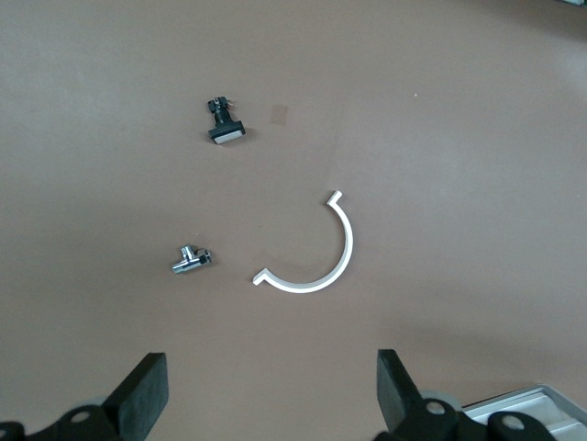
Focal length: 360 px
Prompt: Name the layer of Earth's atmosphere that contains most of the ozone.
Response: The stratosphere

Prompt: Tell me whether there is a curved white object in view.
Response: Yes, there is a curved white object in view.

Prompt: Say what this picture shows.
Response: Seen from above, a curved white piece, a shiny metal fitting and a small black object with a pale end lie on a plain brownish surface, with dark gripper fingers at the bottom edge.

Prompt: how far between the spot at pixel (x=238, y=387) and the metal pipe fitting at (x=191, y=260)
Round it.
Response: Straight line: 23 centimetres.

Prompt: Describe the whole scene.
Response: A plain brownish-grey surface is seen from above with three small items spread out near the middle: a black piece with a pale end, a shiny metal fitting and a curved white piece. Two black gripper fingers reach in from the bottom corners, and part of a pale tray-like object with a grey rim shows at the lower right.

